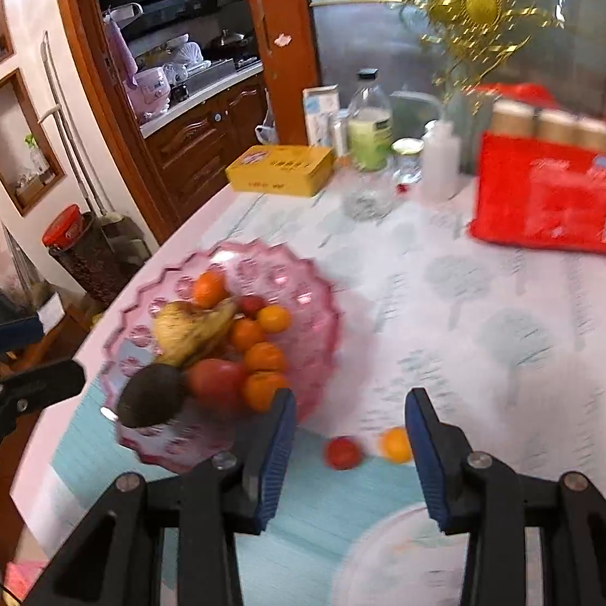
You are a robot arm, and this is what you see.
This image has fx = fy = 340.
Question: For the sentence 'the yellow box at (299, 171) is ___ than the red fruit at (344, 454)', which word would give a wrong statement, smaller or bigger?
Answer: Smaller

Question: Would the red fruit at (344, 454) fit inside a box that only just holds the yellow box at (299, 171)?
Answer: Yes

